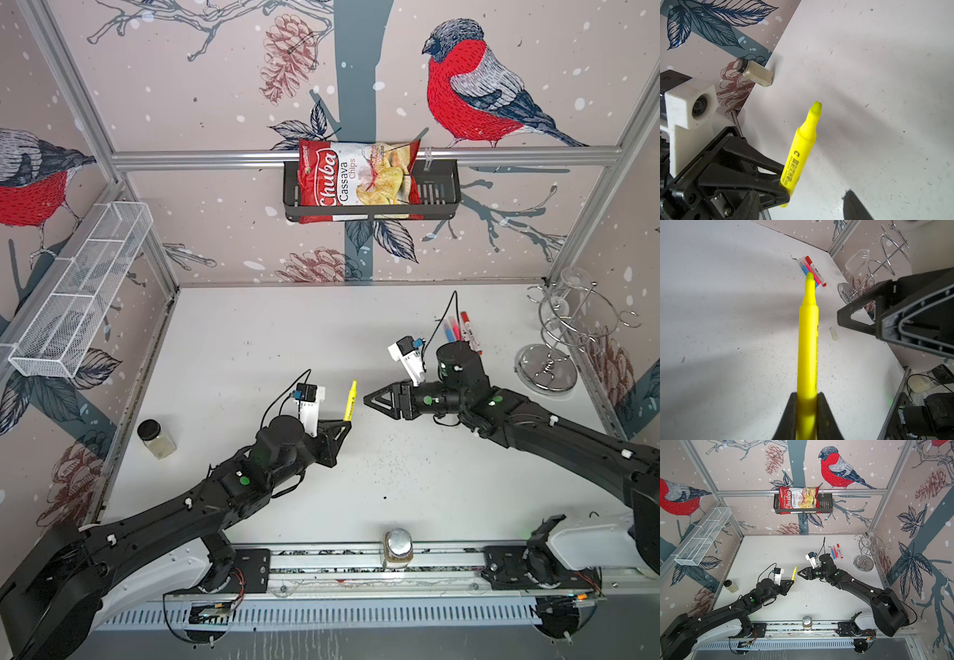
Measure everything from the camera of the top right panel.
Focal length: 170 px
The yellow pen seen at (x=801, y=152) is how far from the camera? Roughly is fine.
~12 cm
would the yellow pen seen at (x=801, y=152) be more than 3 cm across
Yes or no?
no
